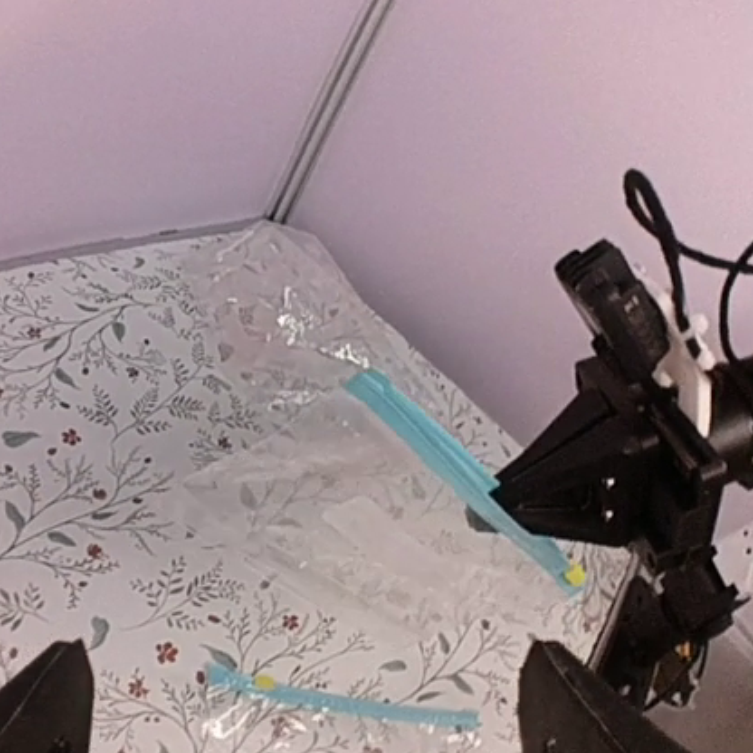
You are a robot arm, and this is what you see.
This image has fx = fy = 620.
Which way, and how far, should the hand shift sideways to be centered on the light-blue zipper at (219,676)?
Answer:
60 mm left
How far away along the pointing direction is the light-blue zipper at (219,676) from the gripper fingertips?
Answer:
about 200 mm
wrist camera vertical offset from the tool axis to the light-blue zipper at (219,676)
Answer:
281 mm down
